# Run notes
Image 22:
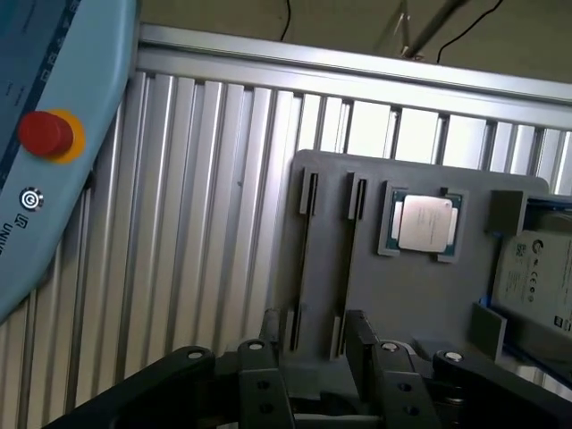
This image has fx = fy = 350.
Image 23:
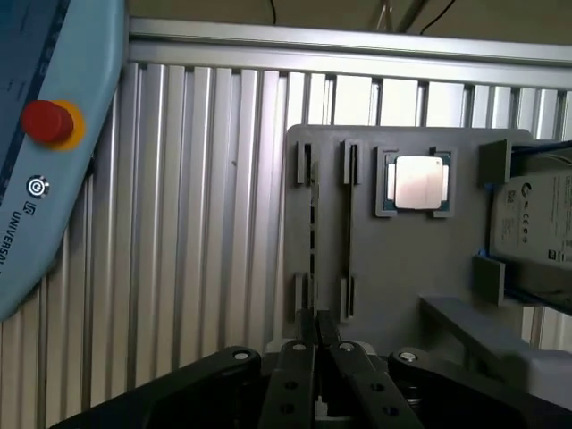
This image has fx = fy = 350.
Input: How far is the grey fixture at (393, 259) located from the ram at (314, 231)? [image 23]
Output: It's about 7.1 cm.
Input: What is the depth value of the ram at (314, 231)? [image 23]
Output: It's 29.3 cm away.
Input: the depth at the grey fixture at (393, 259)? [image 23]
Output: I'd say 29.5 cm.
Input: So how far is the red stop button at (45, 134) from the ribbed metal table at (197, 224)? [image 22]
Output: Looks like 12.2 cm.
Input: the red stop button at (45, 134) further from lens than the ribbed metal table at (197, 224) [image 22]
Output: No
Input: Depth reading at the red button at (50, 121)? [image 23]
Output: Depth: 23.8 cm.
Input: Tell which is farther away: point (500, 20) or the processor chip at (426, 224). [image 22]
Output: That would be point (500, 20).
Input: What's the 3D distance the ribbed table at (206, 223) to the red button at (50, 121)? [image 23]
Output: Best guess: 13.4 cm.
